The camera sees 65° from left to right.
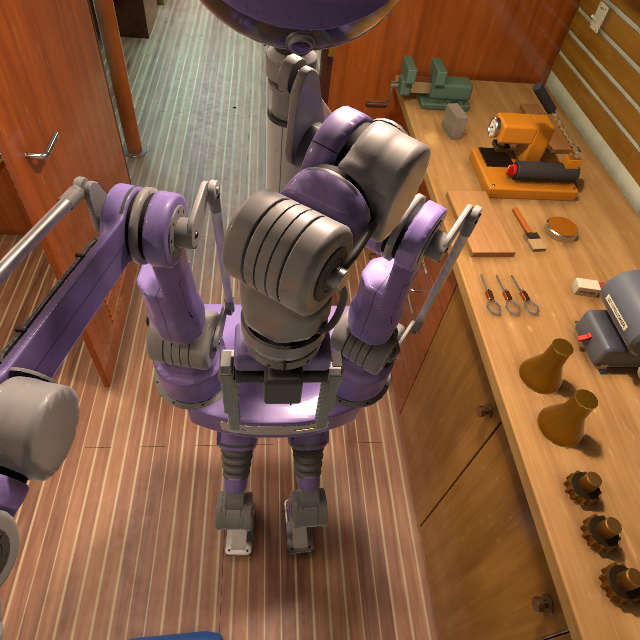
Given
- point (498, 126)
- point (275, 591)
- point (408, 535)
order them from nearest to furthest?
point (498, 126), point (275, 591), point (408, 535)

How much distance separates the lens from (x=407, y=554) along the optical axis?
1.70 m

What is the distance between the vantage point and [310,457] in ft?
4.23

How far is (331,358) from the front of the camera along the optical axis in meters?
0.43

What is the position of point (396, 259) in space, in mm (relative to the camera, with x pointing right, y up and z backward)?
(104, 82, -688)

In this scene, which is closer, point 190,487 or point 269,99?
point 190,487

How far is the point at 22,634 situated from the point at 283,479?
0.88 meters

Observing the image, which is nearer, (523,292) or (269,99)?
(523,292)

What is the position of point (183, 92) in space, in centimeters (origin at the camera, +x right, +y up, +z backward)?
(-93.9, 156.5, -348.0)

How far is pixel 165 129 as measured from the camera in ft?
10.41

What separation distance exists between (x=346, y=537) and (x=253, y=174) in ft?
6.81

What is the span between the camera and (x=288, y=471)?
72.64 inches

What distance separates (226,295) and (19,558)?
1288 millimetres

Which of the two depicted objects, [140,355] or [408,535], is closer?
[408,535]

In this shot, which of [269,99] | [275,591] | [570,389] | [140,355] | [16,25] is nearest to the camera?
[570,389]

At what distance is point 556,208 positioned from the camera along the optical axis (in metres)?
1.50

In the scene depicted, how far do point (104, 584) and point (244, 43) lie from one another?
392.5 cm

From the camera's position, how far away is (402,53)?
75.57 inches

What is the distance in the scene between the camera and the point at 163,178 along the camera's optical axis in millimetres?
2860

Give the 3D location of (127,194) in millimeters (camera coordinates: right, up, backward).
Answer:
(-237, 154, -622)

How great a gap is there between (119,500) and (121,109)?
2.07 metres

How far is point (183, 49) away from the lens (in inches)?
153.06

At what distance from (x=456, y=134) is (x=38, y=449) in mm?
1611
